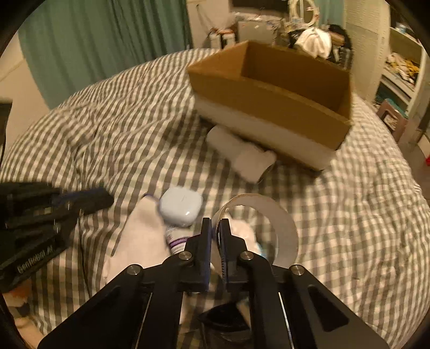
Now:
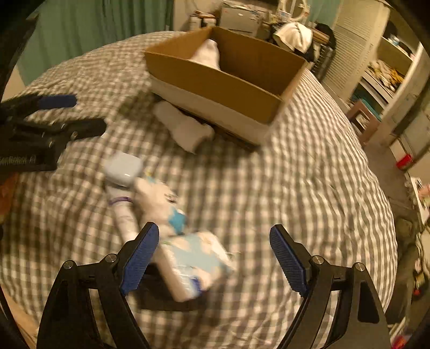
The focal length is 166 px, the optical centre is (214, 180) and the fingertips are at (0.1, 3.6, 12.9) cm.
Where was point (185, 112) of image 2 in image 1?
[242, 138]
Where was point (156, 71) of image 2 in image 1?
[205, 91]
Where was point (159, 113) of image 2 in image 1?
[213, 140]
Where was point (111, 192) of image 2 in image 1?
[169, 232]
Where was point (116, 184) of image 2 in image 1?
[175, 223]
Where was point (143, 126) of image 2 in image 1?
[194, 155]
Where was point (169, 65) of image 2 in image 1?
[219, 85]
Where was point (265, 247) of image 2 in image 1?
[335, 276]
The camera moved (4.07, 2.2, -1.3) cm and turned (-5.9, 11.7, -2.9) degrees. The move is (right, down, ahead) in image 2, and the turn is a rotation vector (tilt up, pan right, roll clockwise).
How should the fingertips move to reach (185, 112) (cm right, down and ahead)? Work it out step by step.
In image 1: (242, 138)
Lens distortion: too large to triangulate
Estimated depth ≈ 23.5 cm
Right of the camera ≈ -4.5 cm
Down from the camera ≈ -10.3 cm
Offset = (right, down, depth) − fingertips = (-4.5, -10.3, 23.5) − (0.1, 3.6, 12.9) = (-4.6, -13.9, 10.6) cm
Between the fingers? no
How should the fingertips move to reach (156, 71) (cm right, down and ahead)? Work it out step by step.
In image 1: (205, 91)
Lens distortion: too large to triangulate
Estimated depth ≈ 19.0 cm
Right of the camera ≈ -8.3 cm
Down from the camera ≈ -15.7 cm
Offset = (right, down, depth) − fingertips = (-8.3, -15.7, 19.0) − (0.1, 3.6, 12.9) = (-8.4, -19.3, 6.1) cm
Between the fingers? no
